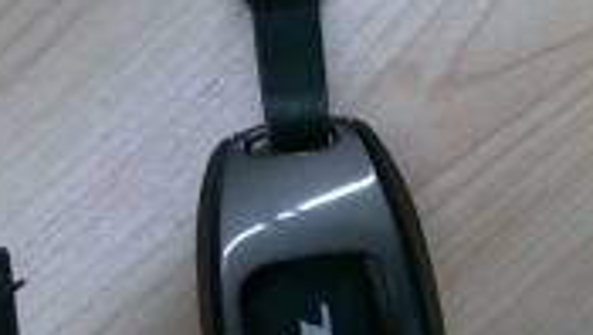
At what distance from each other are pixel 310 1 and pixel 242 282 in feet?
0.18

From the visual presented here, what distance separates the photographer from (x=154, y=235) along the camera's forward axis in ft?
0.46

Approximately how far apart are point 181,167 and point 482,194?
0.06 metres

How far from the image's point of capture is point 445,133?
0.14 metres

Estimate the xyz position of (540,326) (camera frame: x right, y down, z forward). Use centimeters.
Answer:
(4.6, 3.0, 13.8)

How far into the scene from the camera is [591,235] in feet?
0.46

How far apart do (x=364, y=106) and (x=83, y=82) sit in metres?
0.05

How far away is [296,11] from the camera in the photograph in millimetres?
137

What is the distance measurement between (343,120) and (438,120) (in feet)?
0.07

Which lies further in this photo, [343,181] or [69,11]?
[69,11]

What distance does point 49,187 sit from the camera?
5.58 inches

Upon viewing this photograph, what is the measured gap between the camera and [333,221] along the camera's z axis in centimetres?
12.0

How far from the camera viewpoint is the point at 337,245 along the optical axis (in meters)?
0.12

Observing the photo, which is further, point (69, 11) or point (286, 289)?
point (69, 11)

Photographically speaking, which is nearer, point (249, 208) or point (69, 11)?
point (249, 208)

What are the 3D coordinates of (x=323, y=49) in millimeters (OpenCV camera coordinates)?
(5, -21, 136)

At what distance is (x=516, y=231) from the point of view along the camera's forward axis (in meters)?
0.14

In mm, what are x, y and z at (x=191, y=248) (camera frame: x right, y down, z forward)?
(-20, 16, 140)

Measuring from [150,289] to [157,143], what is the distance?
0.092 ft

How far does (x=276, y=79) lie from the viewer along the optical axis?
0.442 feet
